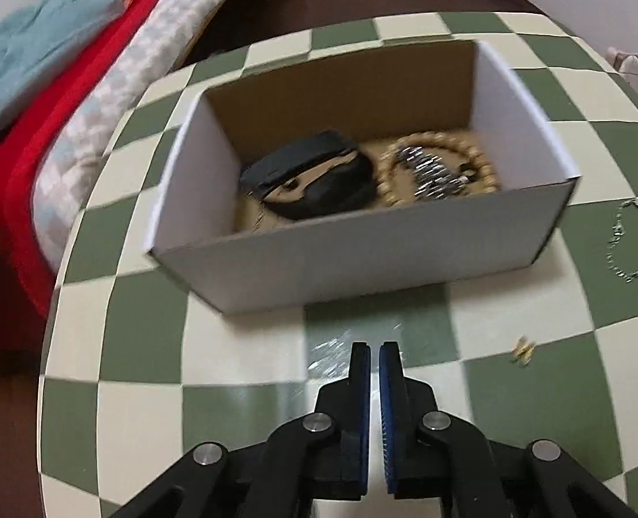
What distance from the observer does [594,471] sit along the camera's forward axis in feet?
0.328

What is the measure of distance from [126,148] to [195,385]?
0.849ft

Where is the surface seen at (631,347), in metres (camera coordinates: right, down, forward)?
(0.154, 0.046, 0.120)

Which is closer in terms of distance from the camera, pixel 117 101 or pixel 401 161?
pixel 401 161

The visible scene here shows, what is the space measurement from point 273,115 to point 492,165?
0.136 metres

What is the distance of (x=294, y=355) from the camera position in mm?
167

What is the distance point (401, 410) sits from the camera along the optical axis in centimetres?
7.5

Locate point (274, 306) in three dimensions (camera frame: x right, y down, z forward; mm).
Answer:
(-23, 24, 179)

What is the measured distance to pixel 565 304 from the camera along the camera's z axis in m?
0.142

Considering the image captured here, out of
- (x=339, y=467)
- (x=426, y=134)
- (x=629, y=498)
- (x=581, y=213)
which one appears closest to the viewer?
(x=339, y=467)

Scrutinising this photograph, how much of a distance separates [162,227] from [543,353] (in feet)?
0.589

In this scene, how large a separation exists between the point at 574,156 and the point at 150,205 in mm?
309

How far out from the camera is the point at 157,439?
16.1 cm

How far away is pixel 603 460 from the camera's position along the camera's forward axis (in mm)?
100

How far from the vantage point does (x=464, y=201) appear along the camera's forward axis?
0.111 metres

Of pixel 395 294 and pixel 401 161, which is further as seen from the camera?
pixel 401 161

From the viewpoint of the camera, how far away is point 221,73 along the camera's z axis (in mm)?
333

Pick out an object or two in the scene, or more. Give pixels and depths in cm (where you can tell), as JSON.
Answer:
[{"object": "green-and-cream checked table", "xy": [151, 433], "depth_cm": 16.3}, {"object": "wooden bead bracelet", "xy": [479, 159]}, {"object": "black band", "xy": [312, 180]}, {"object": "white cardboard box", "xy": [368, 254], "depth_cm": 13.8}]
